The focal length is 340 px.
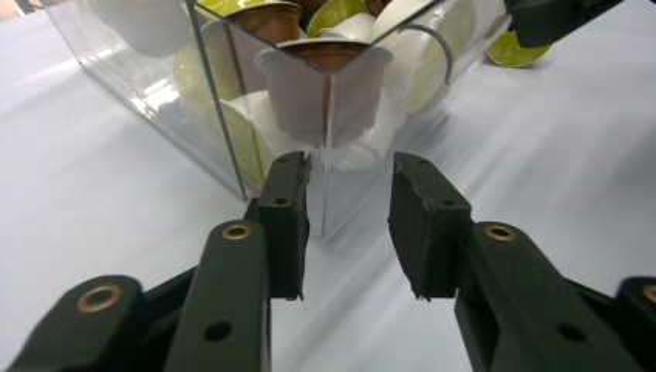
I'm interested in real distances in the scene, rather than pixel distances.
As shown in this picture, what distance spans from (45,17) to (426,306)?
38.7 cm

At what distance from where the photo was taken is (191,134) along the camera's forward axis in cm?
18.6

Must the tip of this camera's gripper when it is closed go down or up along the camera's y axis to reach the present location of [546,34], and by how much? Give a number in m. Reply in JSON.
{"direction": "up", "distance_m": 0.066}

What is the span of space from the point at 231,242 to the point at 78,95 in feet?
0.793

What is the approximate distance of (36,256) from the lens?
0.164 m

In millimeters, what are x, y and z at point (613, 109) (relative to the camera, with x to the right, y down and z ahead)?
(213, -56, 246)

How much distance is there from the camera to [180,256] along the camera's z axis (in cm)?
16.6

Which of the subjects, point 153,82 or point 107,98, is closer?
point 153,82

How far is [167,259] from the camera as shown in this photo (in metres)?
0.165

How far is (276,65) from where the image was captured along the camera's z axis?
0.303 feet

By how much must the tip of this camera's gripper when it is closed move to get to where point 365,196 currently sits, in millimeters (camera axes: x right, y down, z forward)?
(12, -1, 78)

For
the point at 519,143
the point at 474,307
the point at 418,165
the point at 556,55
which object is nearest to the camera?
the point at 474,307

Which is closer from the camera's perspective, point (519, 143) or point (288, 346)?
point (288, 346)

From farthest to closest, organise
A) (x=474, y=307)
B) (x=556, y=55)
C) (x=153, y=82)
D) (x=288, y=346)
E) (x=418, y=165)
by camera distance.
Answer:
(x=556, y=55)
(x=153, y=82)
(x=288, y=346)
(x=418, y=165)
(x=474, y=307)

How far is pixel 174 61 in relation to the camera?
0.137 metres

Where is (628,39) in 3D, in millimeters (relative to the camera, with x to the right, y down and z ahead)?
(278, -134, 306)

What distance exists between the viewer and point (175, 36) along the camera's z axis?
0.401ft

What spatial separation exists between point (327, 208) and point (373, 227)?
0.049m

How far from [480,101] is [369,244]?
14.9cm

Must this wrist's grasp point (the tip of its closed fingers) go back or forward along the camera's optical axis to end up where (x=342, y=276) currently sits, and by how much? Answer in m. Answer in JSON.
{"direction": "forward", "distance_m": 0.050}

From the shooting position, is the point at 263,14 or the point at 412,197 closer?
the point at 412,197

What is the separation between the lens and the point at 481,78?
264 mm

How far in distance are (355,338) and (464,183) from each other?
11.1cm

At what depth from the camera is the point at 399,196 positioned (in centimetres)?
9.2

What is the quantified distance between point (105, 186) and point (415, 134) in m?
0.183

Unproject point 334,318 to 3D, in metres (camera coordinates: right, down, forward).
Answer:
(0.004, 0.060, 0.151)

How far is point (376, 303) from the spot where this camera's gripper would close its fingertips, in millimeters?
66
